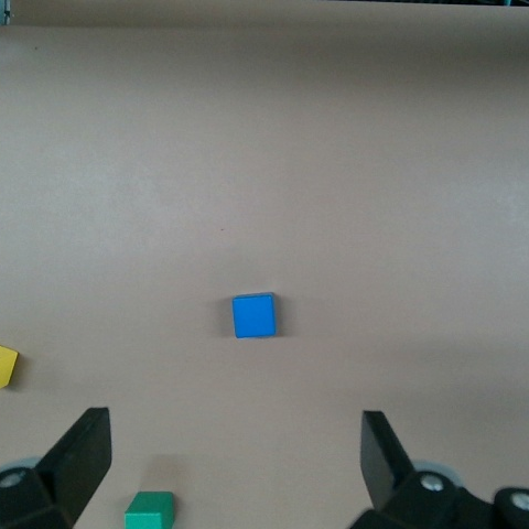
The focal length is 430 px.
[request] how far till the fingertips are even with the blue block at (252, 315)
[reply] About 35.8 cm
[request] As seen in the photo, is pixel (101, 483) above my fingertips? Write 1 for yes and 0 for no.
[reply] 0
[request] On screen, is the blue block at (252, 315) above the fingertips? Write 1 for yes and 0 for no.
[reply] 1
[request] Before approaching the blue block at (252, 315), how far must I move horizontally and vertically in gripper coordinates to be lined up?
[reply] Left: 0.5 cm and down: 4.3 cm
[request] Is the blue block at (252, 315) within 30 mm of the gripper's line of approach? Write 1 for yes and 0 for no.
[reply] 0
